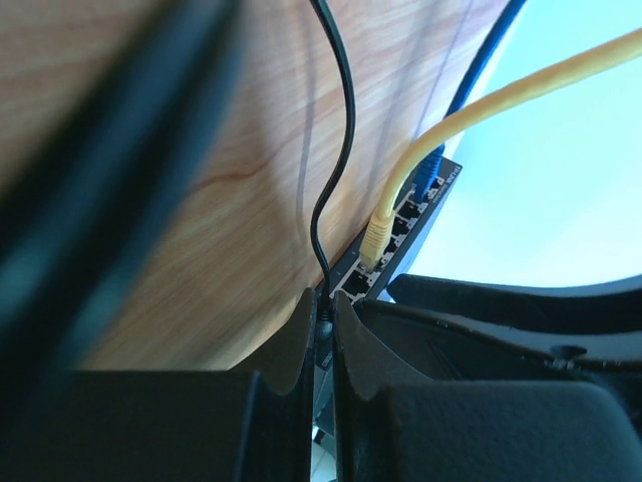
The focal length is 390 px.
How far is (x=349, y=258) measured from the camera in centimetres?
18.9

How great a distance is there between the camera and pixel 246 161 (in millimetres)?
73

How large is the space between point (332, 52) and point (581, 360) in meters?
0.10

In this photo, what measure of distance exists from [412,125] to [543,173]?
1.158 ft

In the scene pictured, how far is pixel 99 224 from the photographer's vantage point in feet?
0.16

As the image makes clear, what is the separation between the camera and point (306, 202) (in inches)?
4.41

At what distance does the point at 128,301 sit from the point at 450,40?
157mm

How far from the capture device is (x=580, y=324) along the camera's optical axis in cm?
15.4

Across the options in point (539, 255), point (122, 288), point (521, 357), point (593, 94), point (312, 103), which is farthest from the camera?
point (539, 255)

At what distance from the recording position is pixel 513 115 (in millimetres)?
435

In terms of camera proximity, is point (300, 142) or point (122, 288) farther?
point (300, 142)

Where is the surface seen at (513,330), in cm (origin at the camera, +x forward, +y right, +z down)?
(13.4, 6.4, 3.0)

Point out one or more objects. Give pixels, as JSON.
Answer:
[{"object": "black cord", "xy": [348, 139]}, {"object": "black plug", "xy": [323, 336]}]

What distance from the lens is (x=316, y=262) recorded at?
0.513 feet

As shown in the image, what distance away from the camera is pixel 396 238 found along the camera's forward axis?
20.4cm

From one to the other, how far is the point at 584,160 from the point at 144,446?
50.8 cm

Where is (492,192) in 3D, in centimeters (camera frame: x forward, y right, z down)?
(50.6, 21.3, -6.7)

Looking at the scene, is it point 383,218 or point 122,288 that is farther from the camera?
point 383,218
